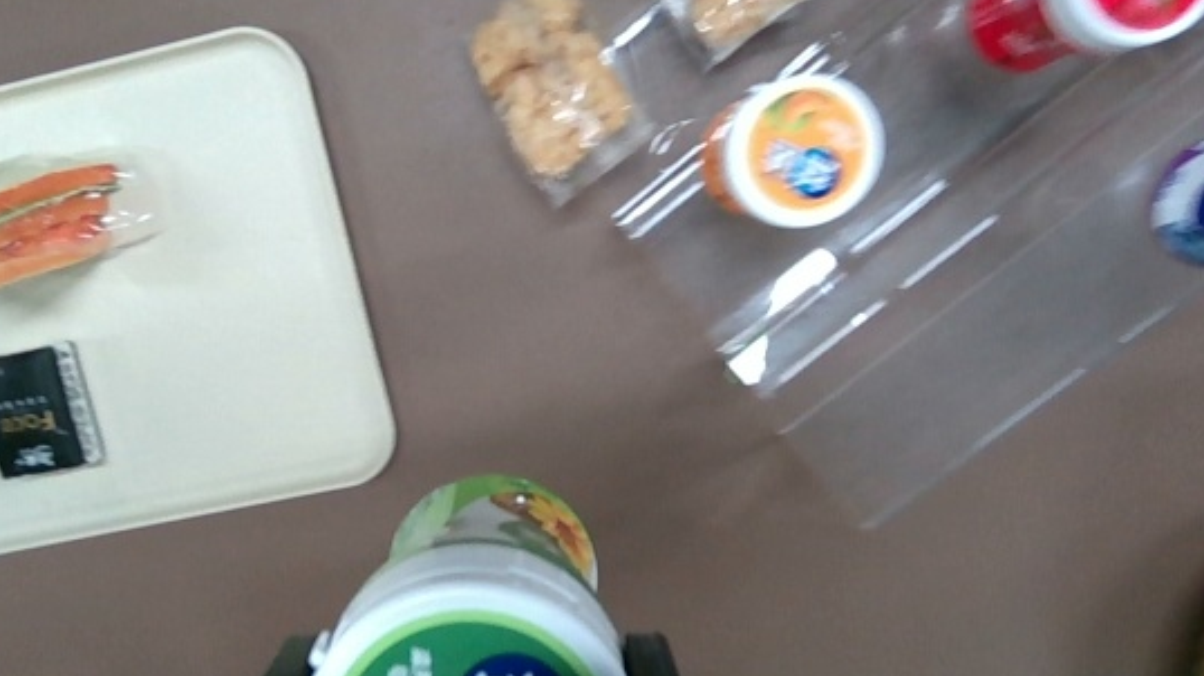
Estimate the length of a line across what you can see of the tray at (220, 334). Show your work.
Actual size ≈ 26.7 cm
Opposite edges: (24, 81), (112, 529)
Size in pixels = √((112 - 24)² + (529 - 81)²) = 457 px
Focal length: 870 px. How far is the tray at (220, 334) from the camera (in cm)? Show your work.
Distance = focal length × actual size / size in pixels = 870 × 26.7 / 457 = 50.8 cm
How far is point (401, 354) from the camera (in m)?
0.507
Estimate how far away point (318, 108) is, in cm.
48.3
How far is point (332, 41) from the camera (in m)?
0.476
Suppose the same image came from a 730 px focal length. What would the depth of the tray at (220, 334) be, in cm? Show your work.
Distance = focal length × actual size / size in pixels = 730 × 26.7 / 457 = 42.6 cm
